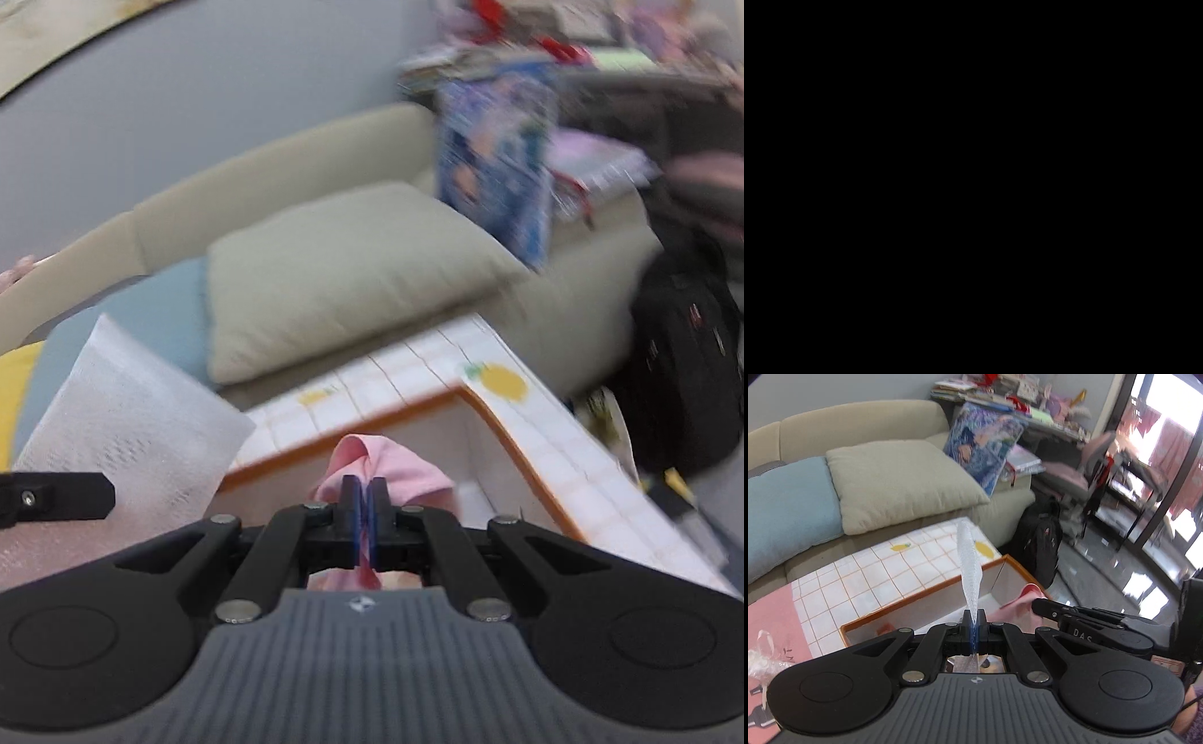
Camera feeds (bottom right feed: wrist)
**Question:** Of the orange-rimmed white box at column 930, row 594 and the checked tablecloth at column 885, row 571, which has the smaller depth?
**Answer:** The orange-rimmed white box

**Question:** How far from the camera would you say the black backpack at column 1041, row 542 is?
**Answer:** 854 mm

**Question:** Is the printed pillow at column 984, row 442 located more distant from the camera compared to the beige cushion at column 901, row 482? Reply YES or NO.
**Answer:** YES

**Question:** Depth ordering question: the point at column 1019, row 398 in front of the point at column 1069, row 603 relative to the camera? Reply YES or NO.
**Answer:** NO

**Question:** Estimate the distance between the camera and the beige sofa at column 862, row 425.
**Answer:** 785 mm

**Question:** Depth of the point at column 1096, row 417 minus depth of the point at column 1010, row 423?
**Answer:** 711 mm

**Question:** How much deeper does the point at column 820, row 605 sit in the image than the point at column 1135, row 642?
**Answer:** 214 mm

